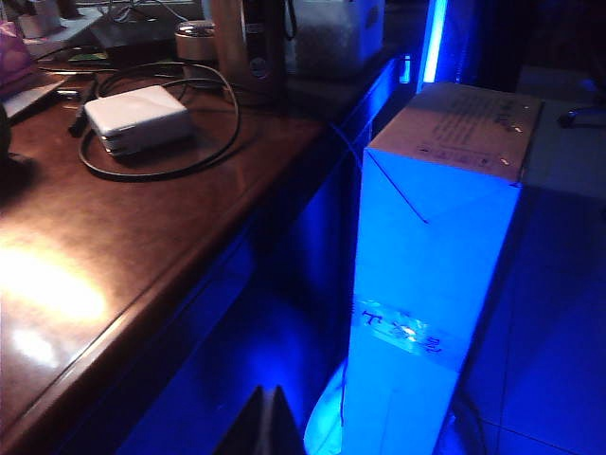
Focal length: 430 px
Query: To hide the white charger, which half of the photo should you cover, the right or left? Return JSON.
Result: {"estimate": "left"}
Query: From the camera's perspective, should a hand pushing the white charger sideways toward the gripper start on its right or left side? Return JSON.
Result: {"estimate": "left"}
